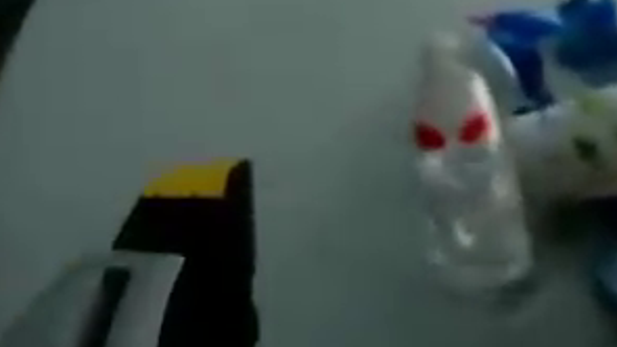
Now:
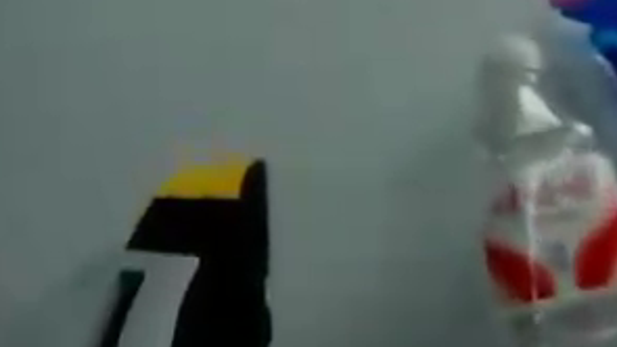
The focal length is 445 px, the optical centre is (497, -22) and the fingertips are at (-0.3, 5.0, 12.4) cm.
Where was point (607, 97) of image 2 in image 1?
[504, 78]
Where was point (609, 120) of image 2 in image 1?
[505, 94]
